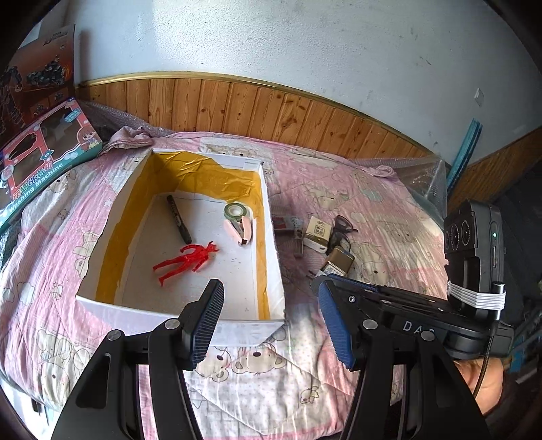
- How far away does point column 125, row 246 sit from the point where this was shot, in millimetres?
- 277 millimetres.
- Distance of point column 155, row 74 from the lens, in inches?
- 17.9 inches.
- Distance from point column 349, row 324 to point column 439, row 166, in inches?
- 47.0 inches.
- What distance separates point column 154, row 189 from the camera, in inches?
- 15.4 inches.
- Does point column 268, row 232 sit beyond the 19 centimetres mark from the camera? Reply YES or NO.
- YES.
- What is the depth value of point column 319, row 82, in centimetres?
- 56.4 centimetres.
